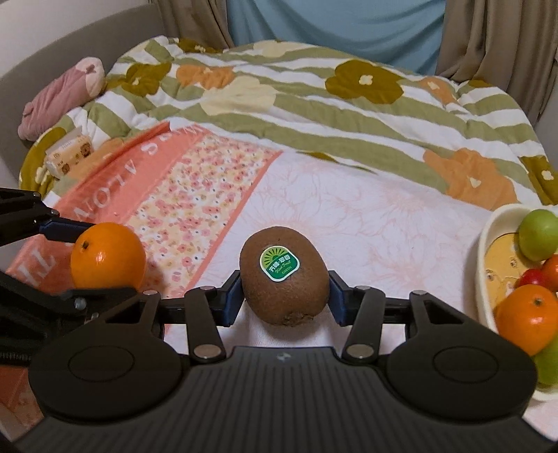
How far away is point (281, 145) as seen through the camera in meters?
0.625

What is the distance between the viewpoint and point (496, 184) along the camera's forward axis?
1.576 feet

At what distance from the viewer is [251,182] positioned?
26.1cm

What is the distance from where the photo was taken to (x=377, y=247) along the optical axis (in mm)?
207

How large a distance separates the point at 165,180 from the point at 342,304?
0.241m

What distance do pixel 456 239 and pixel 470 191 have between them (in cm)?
39.3

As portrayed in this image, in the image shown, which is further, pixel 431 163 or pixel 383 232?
pixel 431 163

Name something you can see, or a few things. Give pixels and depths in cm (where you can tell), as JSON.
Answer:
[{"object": "kiwi", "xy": [284, 275], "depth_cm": 11.7}, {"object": "fruit bowl", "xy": [486, 244]}]

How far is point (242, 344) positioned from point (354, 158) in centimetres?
49.2

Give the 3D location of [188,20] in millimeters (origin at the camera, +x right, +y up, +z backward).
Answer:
(-529, 1094, -1089)

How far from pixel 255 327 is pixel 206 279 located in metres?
0.055

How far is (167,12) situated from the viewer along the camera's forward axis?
41.46 inches

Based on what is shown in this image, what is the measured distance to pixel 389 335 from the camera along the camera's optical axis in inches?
6.12

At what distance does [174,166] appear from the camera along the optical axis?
28.3cm

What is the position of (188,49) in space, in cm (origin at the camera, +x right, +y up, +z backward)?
(-47.0, 82.3, -104.6)

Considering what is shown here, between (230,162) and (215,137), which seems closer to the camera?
(230,162)

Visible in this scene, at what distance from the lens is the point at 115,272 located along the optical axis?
0.134m

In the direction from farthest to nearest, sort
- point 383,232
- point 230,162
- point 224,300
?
point 230,162, point 383,232, point 224,300
